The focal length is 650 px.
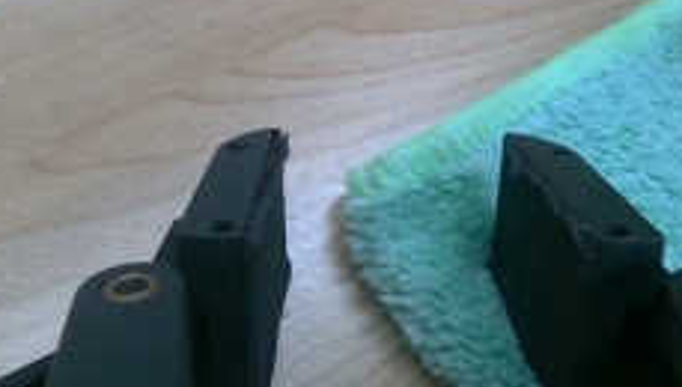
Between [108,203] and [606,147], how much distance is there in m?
0.087

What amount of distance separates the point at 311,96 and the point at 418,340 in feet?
0.170

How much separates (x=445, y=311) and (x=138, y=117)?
6.3cm

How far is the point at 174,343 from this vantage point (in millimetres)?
62

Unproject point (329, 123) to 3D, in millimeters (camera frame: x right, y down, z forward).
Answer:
(-2, -13, 123)

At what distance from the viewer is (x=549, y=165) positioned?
8.9cm

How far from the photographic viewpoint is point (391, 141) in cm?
12.5

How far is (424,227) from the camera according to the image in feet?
0.336

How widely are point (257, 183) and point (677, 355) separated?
2.06 inches

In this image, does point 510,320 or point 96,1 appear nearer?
point 510,320

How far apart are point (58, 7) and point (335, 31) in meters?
0.053

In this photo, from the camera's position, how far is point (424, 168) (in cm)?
10.6

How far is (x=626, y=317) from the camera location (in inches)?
2.88

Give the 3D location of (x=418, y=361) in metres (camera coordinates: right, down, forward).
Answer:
(0.012, 0.027, 0.103)

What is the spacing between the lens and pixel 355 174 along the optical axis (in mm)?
113

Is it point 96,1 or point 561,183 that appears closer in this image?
point 561,183

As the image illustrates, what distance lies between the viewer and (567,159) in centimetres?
9.0

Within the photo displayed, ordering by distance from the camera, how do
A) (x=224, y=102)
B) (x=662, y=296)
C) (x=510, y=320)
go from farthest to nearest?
(x=224, y=102) > (x=510, y=320) > (x=662, y=296)

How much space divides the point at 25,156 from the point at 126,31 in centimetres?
3.1

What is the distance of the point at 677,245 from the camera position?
10.7cm

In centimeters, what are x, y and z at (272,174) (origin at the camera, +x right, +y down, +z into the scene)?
(-1.0, -0.3, 9.1)

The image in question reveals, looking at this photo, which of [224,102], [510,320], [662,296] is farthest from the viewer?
[224,102]

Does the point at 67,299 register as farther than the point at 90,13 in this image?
No
